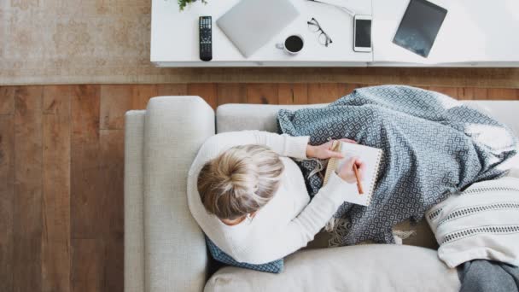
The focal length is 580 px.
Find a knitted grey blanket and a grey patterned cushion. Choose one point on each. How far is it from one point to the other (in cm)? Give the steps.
Knitted grey blanket: pixel (409, 148), depth ~ 232.2 cm
Grey patterned cushion: pixel (232, 262), depth ~ 218.3 cm
Offset in the image plane ~ 81.8 cm
Depth offset = 232.2 - 218.3 = 13.9 cm
Straight-line distance = sqrt(offset in the image plane**2 + depth offset**2) = sqrt(81.8**2 + 13.9**2) = 83.0 cm
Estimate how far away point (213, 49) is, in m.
2.609
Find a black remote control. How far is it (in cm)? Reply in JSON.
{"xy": [206, 37], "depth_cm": 259.5}
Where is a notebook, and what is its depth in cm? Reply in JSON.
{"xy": [369, 173], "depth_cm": 226.6}
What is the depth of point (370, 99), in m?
2.430
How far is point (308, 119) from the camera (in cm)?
241.4
